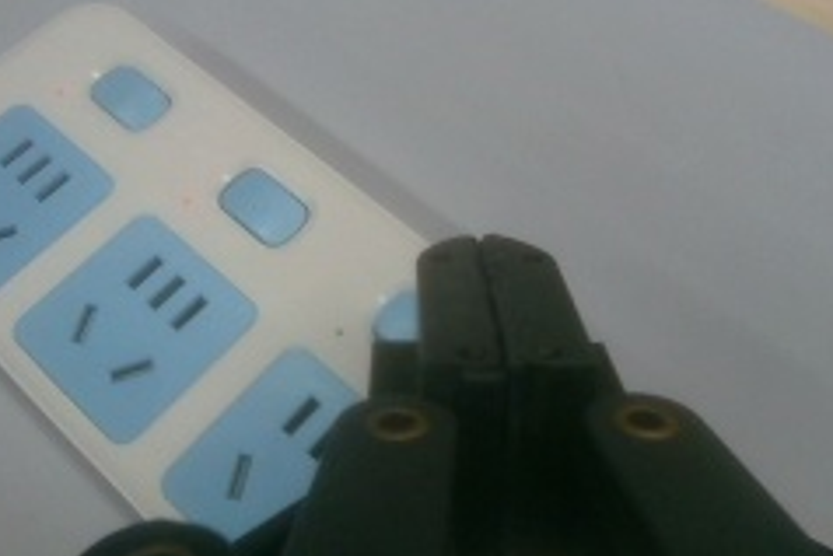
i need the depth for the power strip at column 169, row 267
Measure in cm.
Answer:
Roughly 14.5 cm.
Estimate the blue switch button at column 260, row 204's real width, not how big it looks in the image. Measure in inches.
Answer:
roughly 0.4 in
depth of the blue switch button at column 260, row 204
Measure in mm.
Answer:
Maybe 151 mm.
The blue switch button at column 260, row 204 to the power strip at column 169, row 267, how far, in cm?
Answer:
Somewhere around 2.1 cm.
